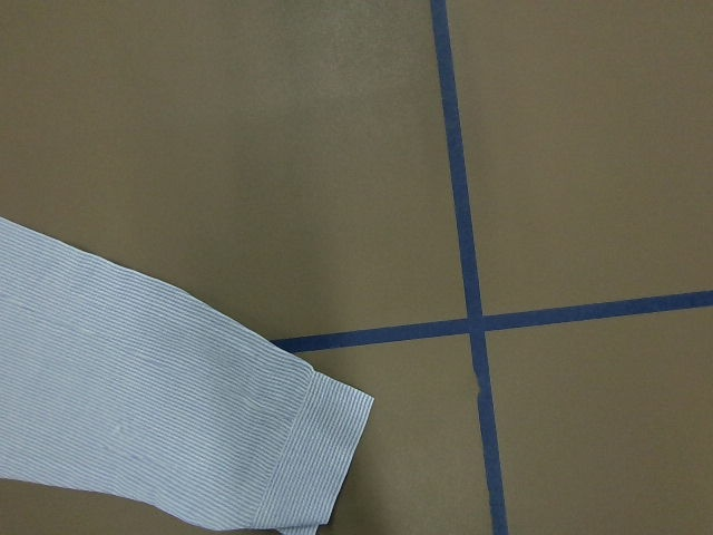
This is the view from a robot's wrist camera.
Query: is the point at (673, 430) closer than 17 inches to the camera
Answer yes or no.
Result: yes
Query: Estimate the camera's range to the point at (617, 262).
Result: It's 13.0 inches away.
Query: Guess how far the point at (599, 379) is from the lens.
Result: Approximately 13.1 inches.
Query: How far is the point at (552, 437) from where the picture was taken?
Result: Maybe 13.1 inches.
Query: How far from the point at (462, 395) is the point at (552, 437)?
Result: It's about 2.5 inches.
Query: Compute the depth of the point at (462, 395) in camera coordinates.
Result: About 13.2 inches.
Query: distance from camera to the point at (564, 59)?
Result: Estimated at 13.1 inches.
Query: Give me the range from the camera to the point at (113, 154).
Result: Its depth is about 13.8 inches.
